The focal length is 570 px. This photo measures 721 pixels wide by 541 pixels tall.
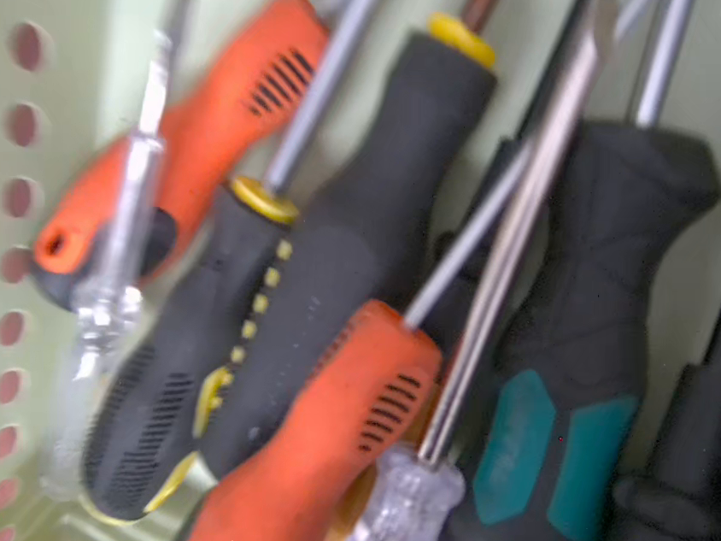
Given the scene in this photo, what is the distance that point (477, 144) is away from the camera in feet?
0.371

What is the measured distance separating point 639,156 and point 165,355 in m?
0.095

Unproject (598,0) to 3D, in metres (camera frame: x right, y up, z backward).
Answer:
(0.038, 0.040, -0.101)

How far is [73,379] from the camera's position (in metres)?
0.150

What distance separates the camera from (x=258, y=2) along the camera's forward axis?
0.125m

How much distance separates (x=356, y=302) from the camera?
103mm

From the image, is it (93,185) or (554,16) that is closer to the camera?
(554,16)

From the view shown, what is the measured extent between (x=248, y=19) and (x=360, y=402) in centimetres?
7.4

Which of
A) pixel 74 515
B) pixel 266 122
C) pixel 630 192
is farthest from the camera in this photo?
pixel 74 515

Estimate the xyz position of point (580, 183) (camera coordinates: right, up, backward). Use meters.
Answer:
(0.034, 0.012, -0.094)

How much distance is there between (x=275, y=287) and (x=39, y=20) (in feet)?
0.255

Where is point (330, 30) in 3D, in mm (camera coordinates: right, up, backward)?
(-6, 42, -118)

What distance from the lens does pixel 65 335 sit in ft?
0.506

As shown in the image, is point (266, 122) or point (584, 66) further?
point (266, 122)

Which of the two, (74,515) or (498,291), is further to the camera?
(74,515)

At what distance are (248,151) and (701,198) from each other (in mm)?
84

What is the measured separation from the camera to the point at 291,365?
106 mm

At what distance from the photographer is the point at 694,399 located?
0.290ft

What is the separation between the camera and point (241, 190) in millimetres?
119

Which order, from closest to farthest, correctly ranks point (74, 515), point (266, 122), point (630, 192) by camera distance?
point (630, 192)
point (266, 122)
point (74, 515)

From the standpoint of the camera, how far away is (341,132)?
0.401 ft

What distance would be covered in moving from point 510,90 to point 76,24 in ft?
0.320

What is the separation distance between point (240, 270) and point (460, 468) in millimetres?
57
